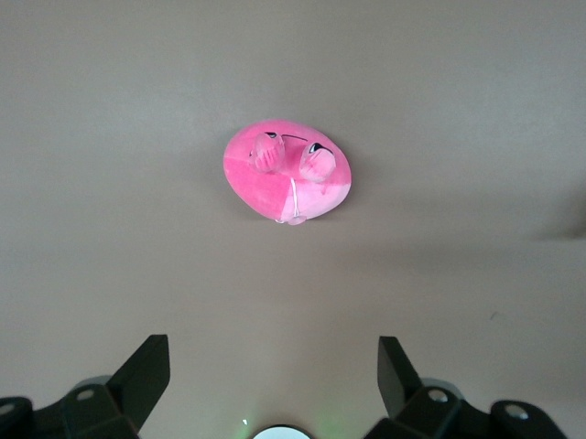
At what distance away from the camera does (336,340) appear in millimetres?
662

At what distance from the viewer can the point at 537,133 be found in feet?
1.899

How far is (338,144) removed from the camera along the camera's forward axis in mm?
593

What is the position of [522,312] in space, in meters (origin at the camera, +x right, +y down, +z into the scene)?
(0.412, 0.162, 0.640)

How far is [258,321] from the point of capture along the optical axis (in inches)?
25.99

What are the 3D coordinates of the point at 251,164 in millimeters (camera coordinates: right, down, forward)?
(-55, -73, 438)

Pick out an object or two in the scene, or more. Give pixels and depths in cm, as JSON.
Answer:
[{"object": "toy", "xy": [287, 174], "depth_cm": 45.9}]

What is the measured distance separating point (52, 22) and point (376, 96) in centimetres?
53.9

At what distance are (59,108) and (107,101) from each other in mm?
86

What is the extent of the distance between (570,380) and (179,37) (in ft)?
3.046

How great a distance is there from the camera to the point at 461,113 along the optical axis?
1.892ft

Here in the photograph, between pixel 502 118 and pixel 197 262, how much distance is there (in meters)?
0.574

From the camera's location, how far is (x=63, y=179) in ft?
2.036

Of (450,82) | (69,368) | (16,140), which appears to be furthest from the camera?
(69,368)

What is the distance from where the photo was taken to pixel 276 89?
0.579 metres

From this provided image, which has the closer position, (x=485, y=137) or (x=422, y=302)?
(x=485, y=137)

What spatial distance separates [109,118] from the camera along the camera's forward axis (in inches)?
23.51
